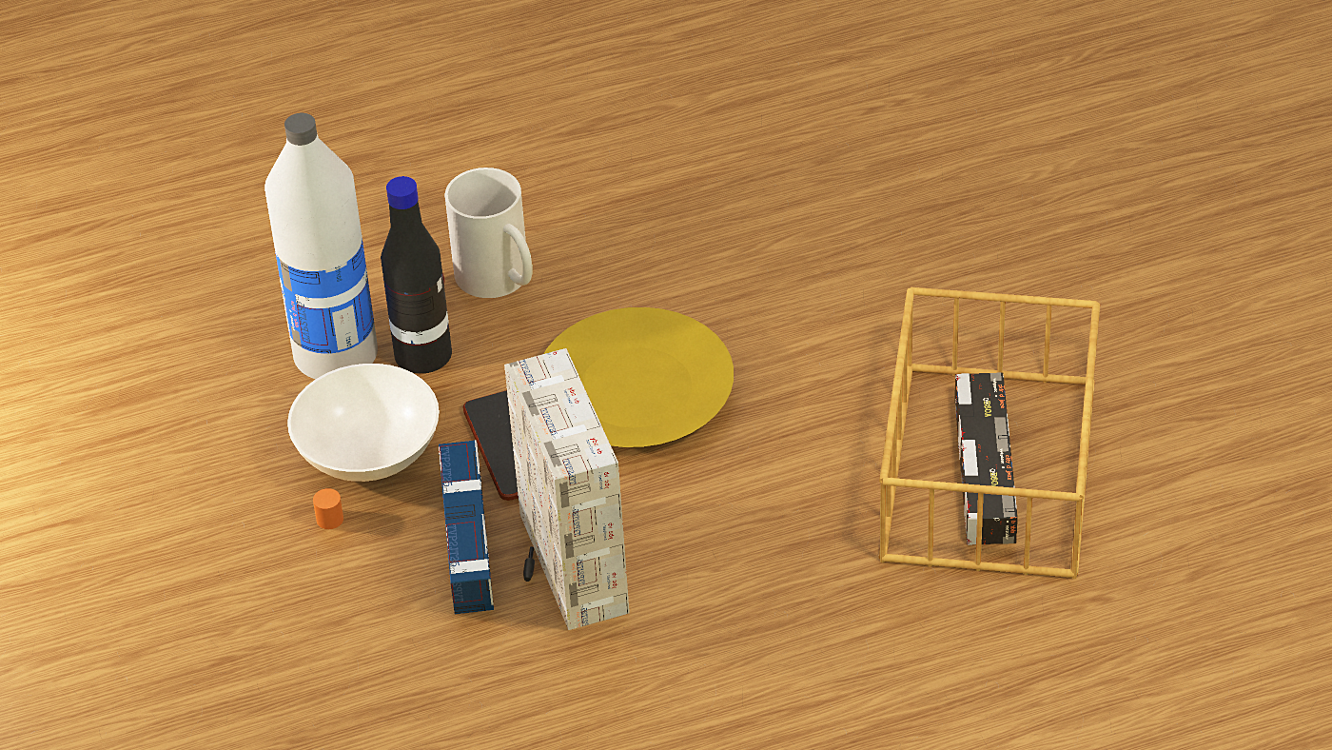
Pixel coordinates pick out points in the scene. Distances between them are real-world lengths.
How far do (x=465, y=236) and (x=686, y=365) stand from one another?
0.266 metres

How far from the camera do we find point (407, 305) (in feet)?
10.903

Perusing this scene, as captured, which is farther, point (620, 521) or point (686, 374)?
point (686, 374)

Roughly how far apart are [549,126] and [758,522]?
64.2 cm

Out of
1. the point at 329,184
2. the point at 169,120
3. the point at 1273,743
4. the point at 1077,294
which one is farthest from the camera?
the point at 169,120

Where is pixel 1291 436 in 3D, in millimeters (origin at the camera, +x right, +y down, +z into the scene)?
(622, 61, 3278)

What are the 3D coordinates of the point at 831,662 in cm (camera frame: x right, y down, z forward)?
(15.5, 27.0, 309.5)

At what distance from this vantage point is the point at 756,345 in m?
3.401

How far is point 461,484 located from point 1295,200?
3.183 ft

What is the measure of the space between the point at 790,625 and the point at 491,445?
0.379 m

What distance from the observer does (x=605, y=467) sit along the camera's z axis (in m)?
3.000

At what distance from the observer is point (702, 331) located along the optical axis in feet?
11.124

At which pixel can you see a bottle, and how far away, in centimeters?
(414,285), 330.3 centimeters

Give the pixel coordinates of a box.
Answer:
[568,488]

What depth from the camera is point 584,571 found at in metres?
3.087

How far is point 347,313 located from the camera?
3331mm

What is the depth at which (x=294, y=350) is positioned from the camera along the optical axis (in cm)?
338.8

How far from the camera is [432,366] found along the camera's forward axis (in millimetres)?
3387

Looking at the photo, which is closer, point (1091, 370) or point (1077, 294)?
point (1091, 370)
